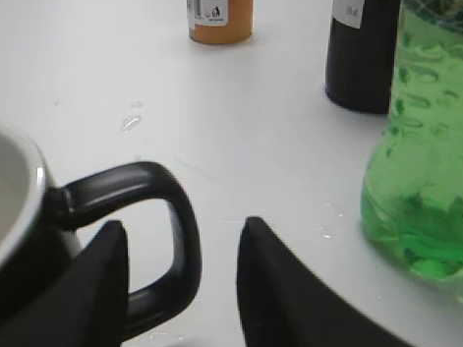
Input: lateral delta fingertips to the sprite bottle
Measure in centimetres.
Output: right by 8.4 cm
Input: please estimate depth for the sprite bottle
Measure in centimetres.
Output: about 16.3 cm
